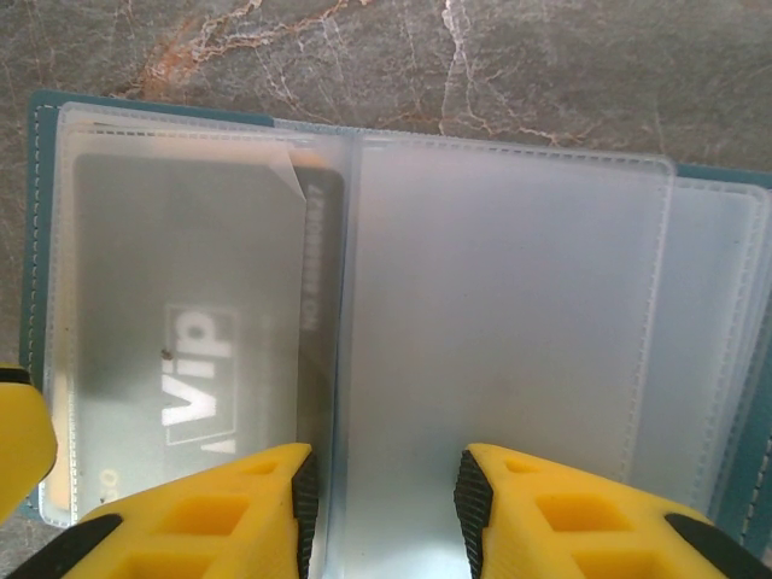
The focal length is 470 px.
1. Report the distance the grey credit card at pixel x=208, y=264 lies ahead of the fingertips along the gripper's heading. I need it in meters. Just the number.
0.015
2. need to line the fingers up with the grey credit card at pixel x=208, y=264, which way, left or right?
left
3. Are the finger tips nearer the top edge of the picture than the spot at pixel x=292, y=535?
yes
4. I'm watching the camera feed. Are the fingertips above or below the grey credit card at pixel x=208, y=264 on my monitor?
below
